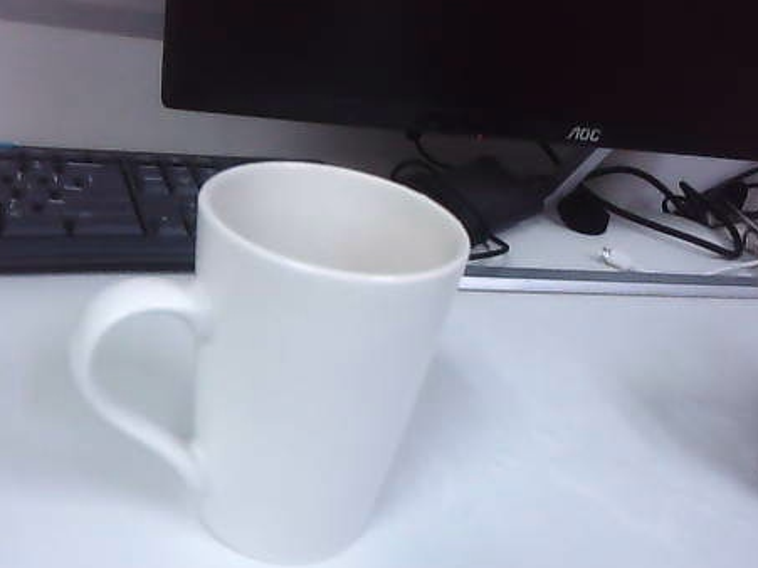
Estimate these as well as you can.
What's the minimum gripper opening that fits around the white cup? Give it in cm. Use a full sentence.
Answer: To grasp the white cup, the gripper must open about 10.1 cm.
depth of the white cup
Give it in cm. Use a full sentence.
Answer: The distance between the lens and the white cup is 20.8 cm.
